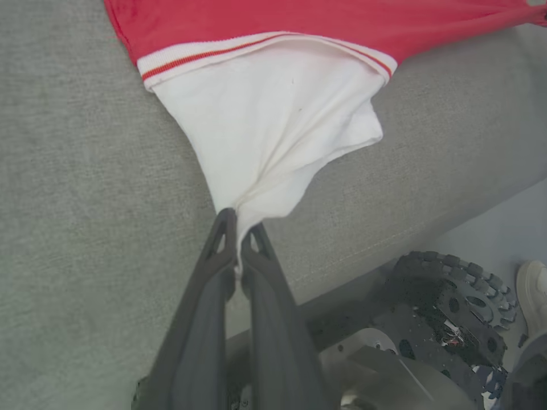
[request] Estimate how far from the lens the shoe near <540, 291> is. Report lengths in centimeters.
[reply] 93.6 centimetres
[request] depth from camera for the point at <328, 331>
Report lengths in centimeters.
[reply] 45.2 centimetres
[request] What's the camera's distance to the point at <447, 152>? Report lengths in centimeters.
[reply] 25.3 centimetres
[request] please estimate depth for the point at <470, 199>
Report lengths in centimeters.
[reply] 27.9 centimetres
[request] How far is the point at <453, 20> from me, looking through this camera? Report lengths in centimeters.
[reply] 24.4 centimetres
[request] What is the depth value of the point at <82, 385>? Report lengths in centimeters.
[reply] 13.5 centimetres
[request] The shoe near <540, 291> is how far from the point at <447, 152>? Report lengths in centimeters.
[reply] 103.4 centimetres
